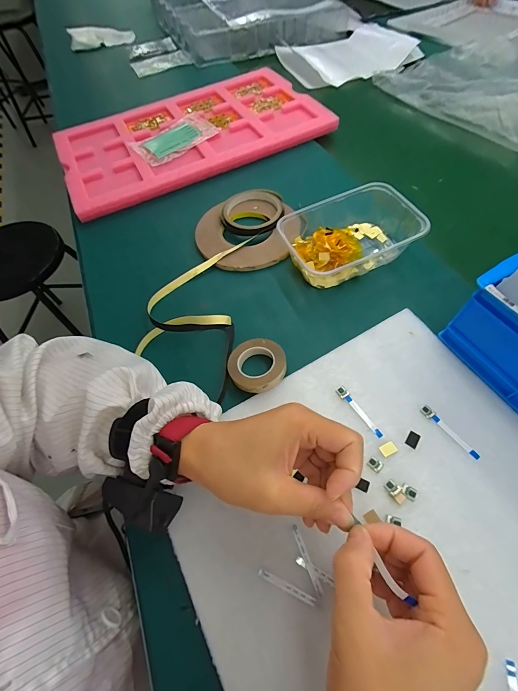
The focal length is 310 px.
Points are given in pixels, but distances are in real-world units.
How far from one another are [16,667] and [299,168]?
2.262ft

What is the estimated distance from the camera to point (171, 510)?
0.25 m

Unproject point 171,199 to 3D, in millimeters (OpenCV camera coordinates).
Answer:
(-149, -248, 530)

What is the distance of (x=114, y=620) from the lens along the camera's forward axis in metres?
0.27

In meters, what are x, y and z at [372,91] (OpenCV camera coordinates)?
(0.249, -0.560, 0.689)

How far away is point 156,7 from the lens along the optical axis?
3.240 ft

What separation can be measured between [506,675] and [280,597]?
15.7 cm

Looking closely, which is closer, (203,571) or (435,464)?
(203,571)

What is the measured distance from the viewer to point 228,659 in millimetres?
226

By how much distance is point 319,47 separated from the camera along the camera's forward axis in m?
0.80

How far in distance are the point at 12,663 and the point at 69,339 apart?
25.3cm

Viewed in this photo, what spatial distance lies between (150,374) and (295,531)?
0.623 ft

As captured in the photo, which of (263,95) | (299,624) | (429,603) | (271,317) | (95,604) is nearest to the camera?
(429,603)

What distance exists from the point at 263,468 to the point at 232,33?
102.6 cm

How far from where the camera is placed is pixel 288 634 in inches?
9.07

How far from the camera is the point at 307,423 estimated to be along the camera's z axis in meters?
0.21

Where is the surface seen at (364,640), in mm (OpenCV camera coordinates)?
(55, 153, 162)

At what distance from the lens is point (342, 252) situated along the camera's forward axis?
397 mm

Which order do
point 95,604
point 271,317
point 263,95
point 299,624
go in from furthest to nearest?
1. point 263,95
2. point 271,317
3. point 95,604
4. point 299,624

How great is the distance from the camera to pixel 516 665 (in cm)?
21.4

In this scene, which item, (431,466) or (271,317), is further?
(271,317)

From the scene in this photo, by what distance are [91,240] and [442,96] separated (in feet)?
2.31

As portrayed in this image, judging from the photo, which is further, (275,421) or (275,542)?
(275,542)
